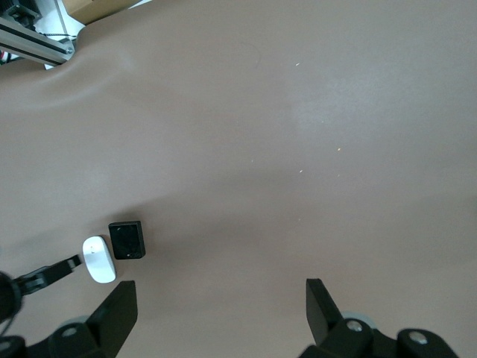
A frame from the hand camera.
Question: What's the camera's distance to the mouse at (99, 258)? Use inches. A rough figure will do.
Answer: 25 inches

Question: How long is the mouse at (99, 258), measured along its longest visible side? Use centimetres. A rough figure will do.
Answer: 11 centimetres

